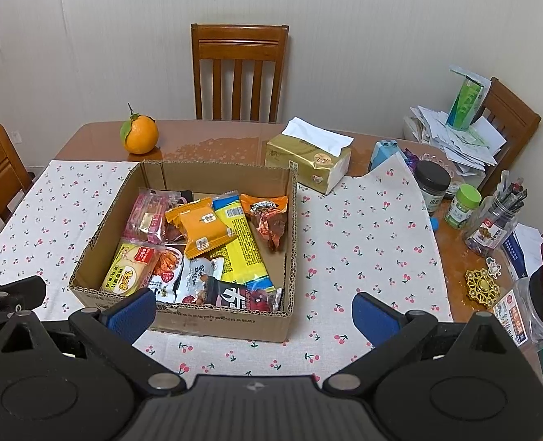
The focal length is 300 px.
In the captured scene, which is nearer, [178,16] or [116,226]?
[116,226]

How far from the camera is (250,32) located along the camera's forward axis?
1.034m

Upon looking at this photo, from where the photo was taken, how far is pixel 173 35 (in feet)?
3.558

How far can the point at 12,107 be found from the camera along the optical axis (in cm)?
126.2

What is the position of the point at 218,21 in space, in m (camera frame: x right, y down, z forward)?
(-0.208, -0.820, 1.049)

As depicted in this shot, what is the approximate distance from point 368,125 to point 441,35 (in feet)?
1.943

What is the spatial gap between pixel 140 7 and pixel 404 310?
139.4 cm

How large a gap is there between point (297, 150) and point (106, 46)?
118.9 cm

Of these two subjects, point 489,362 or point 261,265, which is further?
point 261,265

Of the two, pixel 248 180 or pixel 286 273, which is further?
pixel 248 180

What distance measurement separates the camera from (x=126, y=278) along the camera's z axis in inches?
13.58

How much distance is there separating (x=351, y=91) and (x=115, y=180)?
3.666 ft

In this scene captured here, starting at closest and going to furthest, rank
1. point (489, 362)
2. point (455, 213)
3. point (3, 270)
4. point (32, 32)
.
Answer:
point (489, 362) → point (3, 270) → point (455, 213) → point (32, 32)

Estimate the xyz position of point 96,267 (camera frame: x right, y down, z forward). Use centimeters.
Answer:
(-22.7, 6.1, 34.7)

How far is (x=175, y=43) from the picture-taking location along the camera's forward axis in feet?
3.650

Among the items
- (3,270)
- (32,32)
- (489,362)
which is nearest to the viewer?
(489,362)

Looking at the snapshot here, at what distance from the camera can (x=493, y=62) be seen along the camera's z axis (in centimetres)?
103.4

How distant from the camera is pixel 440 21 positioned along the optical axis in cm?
96.1

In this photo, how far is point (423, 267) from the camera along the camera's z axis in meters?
0.440

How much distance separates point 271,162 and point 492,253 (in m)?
0.460

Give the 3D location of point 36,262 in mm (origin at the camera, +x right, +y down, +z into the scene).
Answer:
(-380, 68, 386)

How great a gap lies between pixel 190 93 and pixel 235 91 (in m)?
0.242

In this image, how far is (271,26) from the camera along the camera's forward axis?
3.394 feet
